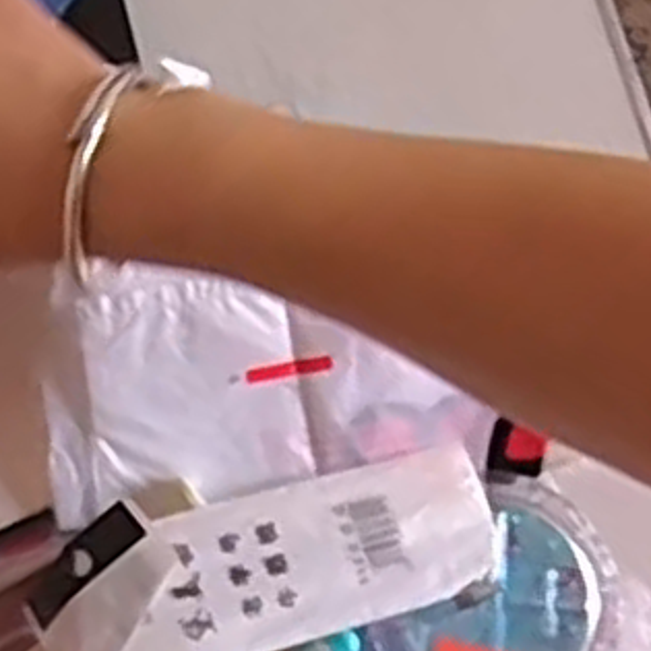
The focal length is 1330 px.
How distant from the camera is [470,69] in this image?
19.96 inches

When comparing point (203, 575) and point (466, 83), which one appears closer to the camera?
point (203, 575)

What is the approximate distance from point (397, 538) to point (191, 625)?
7.4 centimetres

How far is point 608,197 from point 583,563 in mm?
201

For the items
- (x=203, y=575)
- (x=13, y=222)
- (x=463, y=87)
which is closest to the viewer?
(x=13, y=222)

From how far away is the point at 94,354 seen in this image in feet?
1.43

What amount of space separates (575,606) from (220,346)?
0.15 m

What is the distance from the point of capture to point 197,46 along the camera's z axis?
49.5 centimetres

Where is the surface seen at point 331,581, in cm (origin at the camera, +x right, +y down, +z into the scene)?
(0.1, 8.1, 43.6)

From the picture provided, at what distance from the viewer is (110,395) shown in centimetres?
43.9

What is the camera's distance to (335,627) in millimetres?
432

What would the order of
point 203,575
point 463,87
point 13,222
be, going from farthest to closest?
point 463,87, point 203,575, point 13,222

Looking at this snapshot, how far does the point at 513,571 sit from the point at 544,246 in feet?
0.62

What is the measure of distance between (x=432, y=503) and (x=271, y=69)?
170 millimetres

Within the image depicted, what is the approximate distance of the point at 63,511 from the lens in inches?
17.38

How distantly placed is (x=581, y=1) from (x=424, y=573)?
22.8cm

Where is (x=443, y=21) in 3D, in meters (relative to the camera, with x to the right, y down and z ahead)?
(0.046, -0.118, 0.515)

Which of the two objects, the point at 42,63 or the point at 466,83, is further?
the point at 466,83

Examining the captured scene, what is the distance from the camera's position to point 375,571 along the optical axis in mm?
440

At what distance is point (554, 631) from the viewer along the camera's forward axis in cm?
45.9

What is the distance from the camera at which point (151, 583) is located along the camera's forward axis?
414 mm

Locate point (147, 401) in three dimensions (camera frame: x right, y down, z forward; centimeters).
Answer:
(-5.9, 2.5, 44.3)
